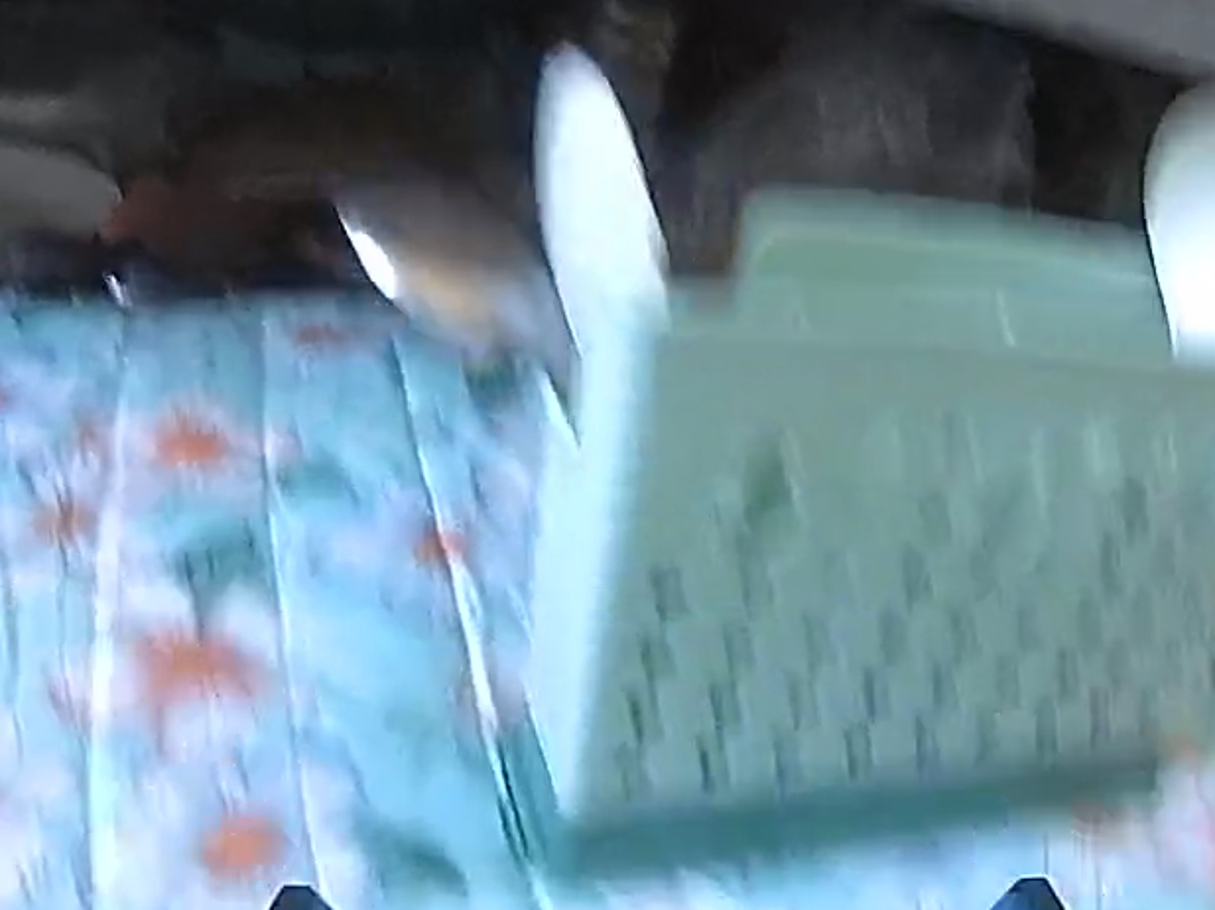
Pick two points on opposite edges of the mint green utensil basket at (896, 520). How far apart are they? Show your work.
True size ≈ 15.1 cm
Opposite edges: (894, 822), (964, 210)
Apparent size = √((964 − 894)² + (822 − 210)²) = 616 px
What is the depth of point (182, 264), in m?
0.437
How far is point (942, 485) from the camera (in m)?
0.241
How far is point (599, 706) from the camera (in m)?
0.249
